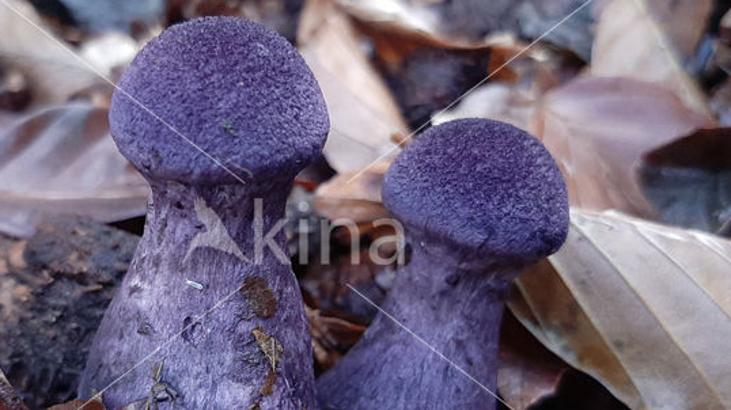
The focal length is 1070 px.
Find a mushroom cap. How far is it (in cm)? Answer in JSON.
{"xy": [218, 106], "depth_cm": 12.5}
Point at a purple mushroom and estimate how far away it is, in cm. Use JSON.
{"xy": [211, 249], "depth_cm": 13.7}
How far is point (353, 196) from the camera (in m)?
0.192
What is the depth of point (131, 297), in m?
0.142
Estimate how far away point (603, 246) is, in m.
0.164
